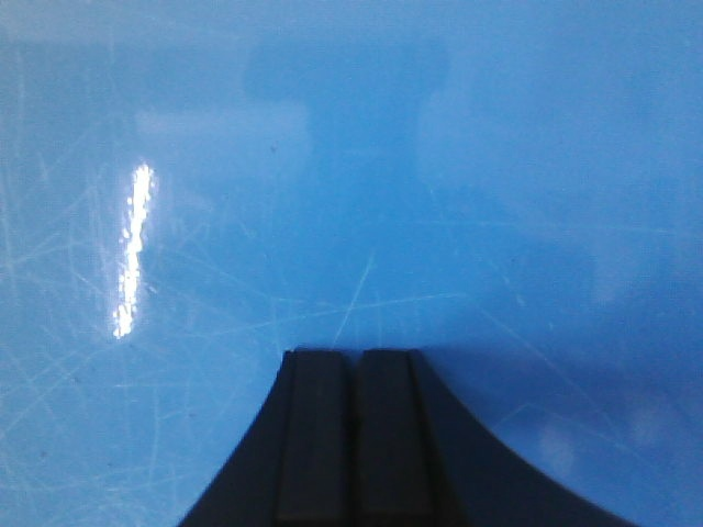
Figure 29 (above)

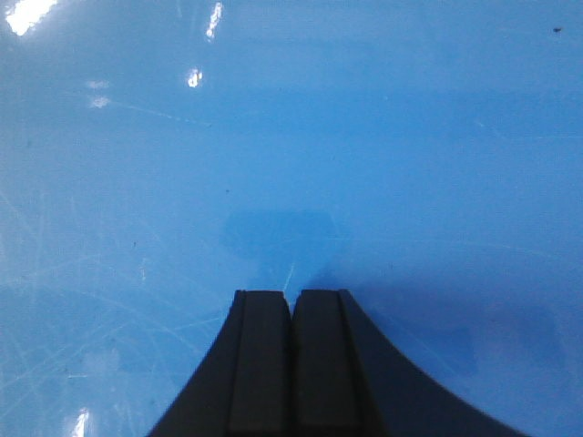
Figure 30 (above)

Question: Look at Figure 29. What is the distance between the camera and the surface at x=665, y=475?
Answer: Its depth is about 4.6 inches.

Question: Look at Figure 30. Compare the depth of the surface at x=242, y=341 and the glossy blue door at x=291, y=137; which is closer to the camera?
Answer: The surface at x=242, y=341.

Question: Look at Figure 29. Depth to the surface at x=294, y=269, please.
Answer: Around 4.4 inches.

